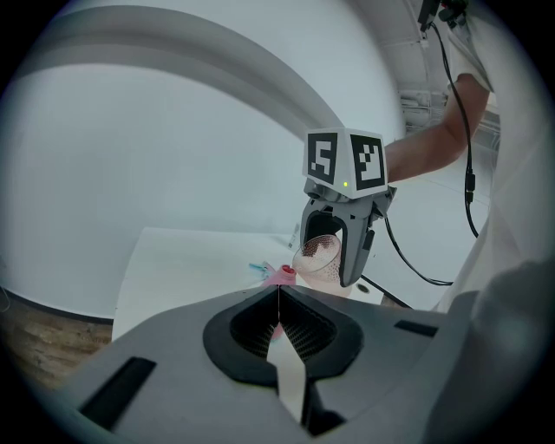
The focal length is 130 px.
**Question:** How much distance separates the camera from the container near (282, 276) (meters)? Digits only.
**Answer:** 0.189

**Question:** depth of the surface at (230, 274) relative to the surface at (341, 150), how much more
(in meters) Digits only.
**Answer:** 0.238

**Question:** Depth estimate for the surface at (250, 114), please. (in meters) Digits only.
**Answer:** 0.471

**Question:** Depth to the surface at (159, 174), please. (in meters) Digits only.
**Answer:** 0.367

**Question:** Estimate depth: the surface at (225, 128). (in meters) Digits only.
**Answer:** 0.443

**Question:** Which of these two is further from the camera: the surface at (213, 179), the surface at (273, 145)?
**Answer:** surface at (273, 145)

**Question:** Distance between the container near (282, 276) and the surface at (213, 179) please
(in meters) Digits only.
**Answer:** 0.487

